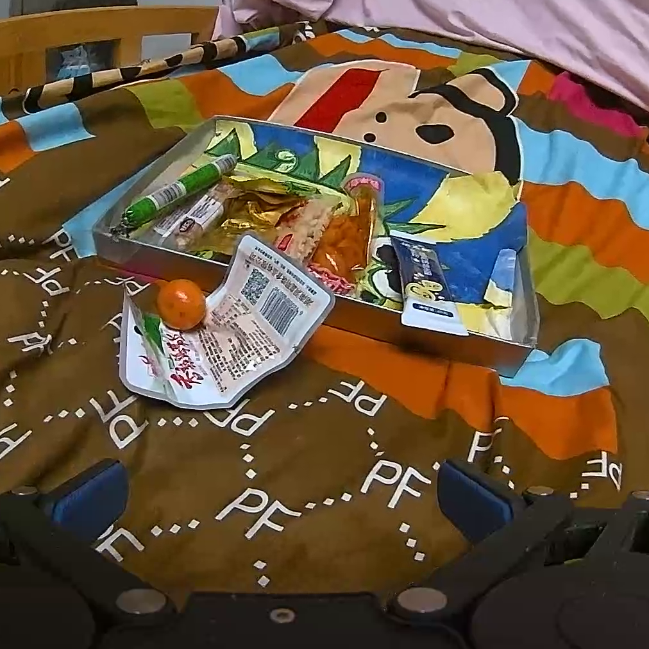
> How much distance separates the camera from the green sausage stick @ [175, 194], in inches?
The camera is 14 in from the green sausage stick @ [175, 194].
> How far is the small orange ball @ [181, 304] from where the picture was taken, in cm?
The camera is 30 cm from the small orange ball @ [181, 304].
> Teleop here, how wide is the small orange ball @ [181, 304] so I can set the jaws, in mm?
Around 33 mm across.
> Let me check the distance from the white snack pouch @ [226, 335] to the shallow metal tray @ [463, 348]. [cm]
Somewhere around 16 cm.
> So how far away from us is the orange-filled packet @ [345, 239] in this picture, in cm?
Around 37 cm.
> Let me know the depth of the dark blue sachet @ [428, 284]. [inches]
Roughly 13 in.
